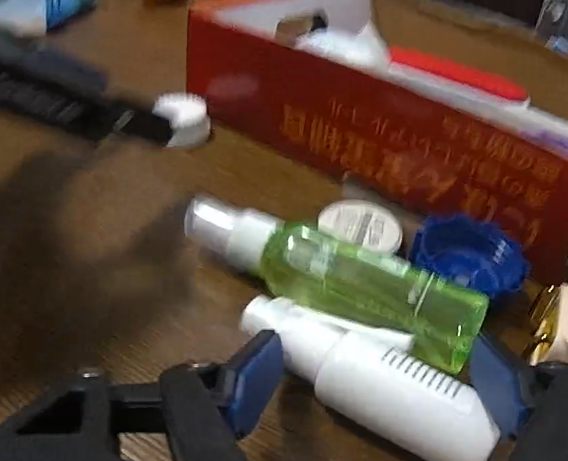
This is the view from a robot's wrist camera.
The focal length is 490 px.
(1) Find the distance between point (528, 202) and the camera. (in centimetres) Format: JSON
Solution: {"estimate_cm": 21.3}
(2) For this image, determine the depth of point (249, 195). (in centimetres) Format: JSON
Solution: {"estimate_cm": 26.9}
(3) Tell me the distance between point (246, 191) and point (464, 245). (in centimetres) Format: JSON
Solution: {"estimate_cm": 11.9}
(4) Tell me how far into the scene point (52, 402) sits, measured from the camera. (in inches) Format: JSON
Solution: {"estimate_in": 3.2}
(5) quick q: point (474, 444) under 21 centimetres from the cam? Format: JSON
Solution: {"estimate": true}
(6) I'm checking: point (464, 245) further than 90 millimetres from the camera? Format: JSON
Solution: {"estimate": true}
